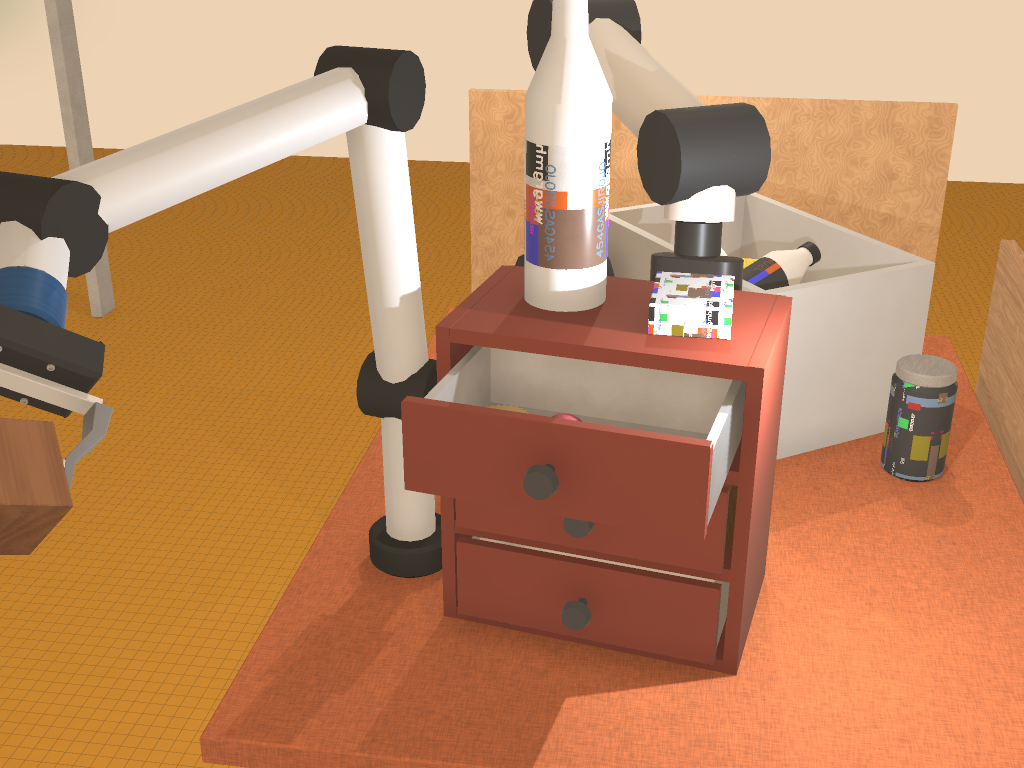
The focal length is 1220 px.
the jar at (x=919, y=417) depth estimate:
4.6ft
viewer distance to pixel (x=137, y=550):
9.4ft
the box at (x=691, y=305) z-depth:
3.4ft
